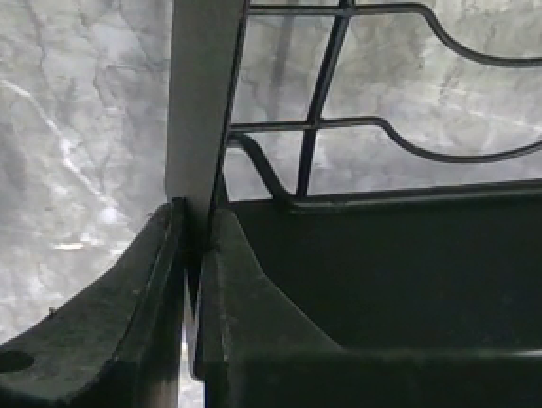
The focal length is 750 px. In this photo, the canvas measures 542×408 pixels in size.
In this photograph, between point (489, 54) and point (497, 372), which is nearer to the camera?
point (497, 372)

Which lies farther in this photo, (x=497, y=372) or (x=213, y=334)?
(x=213, y=334)

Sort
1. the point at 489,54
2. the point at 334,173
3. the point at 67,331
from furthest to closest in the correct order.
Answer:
the point at 334,173 → the point at 489,54 → the point at 67,331

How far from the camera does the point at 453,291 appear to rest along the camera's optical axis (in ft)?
0.66

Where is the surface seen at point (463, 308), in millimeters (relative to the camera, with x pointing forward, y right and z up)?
(199, 49, -26)

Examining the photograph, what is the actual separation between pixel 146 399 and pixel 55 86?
0.12 metres

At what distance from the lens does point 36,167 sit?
205mm

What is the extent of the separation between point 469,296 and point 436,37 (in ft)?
0.23

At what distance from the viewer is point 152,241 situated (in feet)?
0.39

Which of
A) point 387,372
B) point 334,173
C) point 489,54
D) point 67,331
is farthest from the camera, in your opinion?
point 334,173

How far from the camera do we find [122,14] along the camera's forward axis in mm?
169

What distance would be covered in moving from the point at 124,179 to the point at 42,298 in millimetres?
70

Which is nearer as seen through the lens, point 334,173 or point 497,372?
point 497,372

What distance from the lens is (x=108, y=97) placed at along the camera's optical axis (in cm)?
18.9

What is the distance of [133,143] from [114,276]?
0.349 feet

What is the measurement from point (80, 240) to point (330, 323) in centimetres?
9.1

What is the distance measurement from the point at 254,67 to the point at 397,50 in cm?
3.8

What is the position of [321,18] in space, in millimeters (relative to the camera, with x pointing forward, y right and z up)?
(182, 12, 46)

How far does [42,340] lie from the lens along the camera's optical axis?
0.08m

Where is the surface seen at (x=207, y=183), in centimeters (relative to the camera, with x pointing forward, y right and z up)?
(14.4, -1.2, 0.4)

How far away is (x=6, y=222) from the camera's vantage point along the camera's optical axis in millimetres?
222

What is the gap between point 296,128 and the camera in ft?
0.69

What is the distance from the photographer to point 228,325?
3.42 inches
